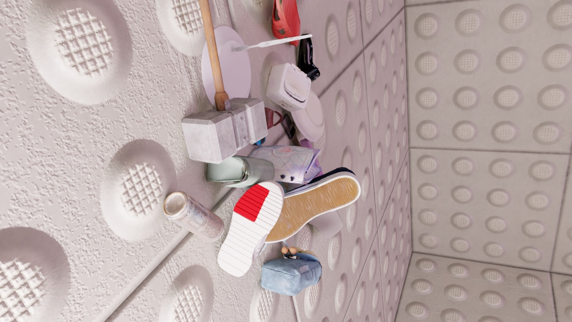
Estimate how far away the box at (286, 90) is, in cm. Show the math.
Edge pixels: (288, 63), (288, 111)
True size parallel to the image plane ≈ 12.4 cm
Apparent size = 111 − 63 = 48 px
Focal length ≈ 410 px
Depth = focal length × true size ÷ apparent size = 410 × 12.4 ÷ 48 = 105.9 cm
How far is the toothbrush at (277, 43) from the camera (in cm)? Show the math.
Edge pixels: (232, 50), (312, 35)
True size parallel to the image plane ≈ 16.3 cm
Apparent size = √((312 − 232)² + (50 − 35)²) = 81 px
Depth = focal length × true size ÷ apparent size = 410 × 16.3 ÷ 81 = 82.5 cm
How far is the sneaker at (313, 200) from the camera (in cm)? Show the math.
Edge pixels: (265, 240), (361, 187)
True size parallel to the image plane ≈ 26.1 cm
Apparent size = √((361 − 265)² + (240 − 187)²) = 110 px
Depth = focal length × true size ÷ apparent size = 410 × 26.1 ÷ 110 = 97.3 cm
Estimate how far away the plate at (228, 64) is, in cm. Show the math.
Edge pixels: (214, 28), (214, 105)
True size parallel to the image plane ≈ 16.5 cm
Apparent size = 105 − 28 = 77 px
Depth = focal length × true size ÷ apparent size = 410 × 16.5 ÷ 77 = 87.9 cm
